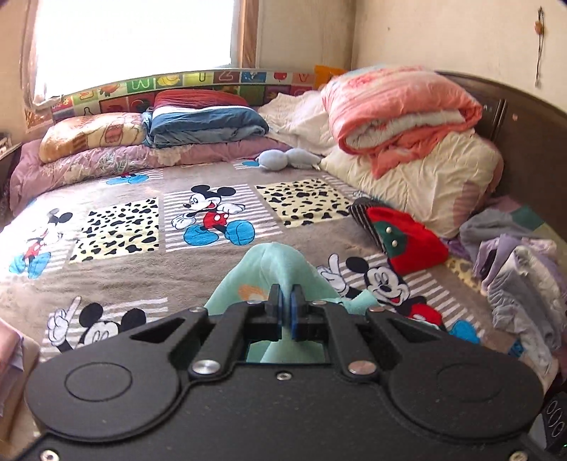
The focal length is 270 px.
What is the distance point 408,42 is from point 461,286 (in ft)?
4.605

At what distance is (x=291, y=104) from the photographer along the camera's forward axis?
142.2 cm

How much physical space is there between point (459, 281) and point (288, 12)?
1.767 m

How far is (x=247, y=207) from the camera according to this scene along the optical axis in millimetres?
807

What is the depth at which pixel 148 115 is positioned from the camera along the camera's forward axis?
3.669ft

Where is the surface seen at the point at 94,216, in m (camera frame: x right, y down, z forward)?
(-0.640, -0.041, 0.719)

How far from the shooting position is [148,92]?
125.2 cm

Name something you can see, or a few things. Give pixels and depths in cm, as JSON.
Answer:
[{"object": "bed", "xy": [141, 276], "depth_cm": 52.3}]

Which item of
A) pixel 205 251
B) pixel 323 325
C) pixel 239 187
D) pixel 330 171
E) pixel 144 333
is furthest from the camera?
pixel 330 171

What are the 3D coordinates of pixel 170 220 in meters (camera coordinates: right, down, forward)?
(-0.333, -0.022, 0.722)

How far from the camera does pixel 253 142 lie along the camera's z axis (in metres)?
1.208

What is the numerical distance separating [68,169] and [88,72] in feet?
2.388

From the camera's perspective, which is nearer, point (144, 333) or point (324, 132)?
point (144, 333)

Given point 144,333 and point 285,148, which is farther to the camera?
point 285,148

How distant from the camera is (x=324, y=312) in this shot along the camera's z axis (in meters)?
0.100

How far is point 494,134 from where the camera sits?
80.1 centimetres

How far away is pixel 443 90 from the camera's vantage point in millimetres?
760

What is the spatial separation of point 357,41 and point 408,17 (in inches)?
20.27
